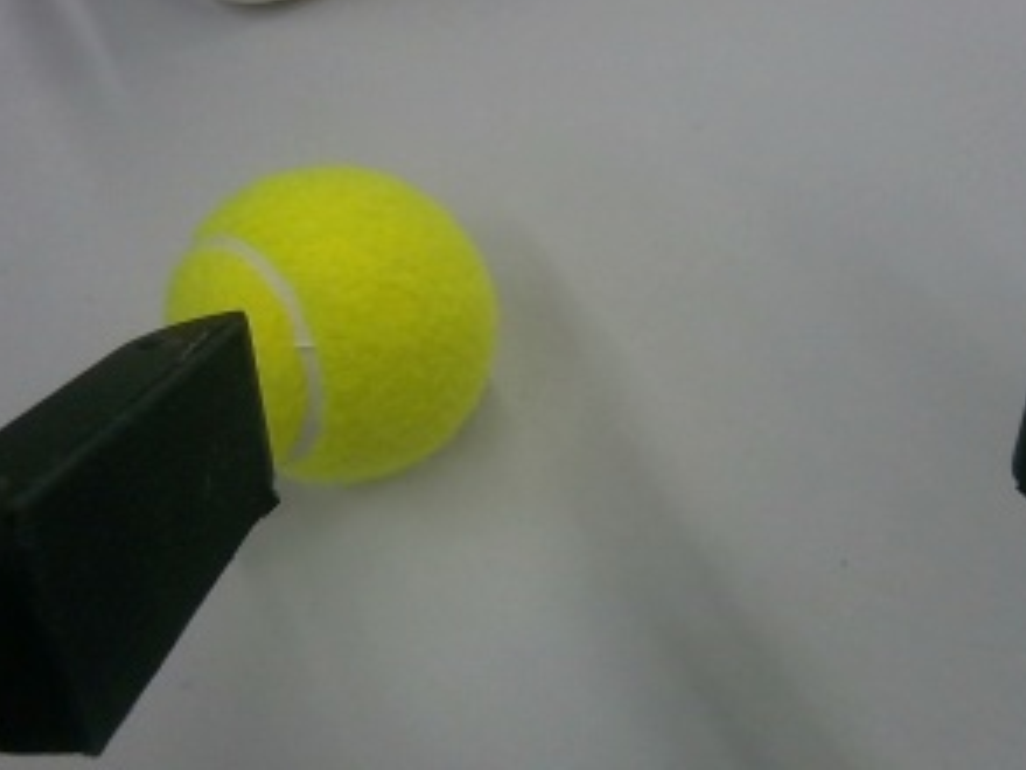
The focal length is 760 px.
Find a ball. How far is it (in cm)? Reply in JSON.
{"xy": [344, 316], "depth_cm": 13.5}
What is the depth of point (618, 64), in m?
0.254
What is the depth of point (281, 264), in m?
0.135
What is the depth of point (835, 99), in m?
0.243
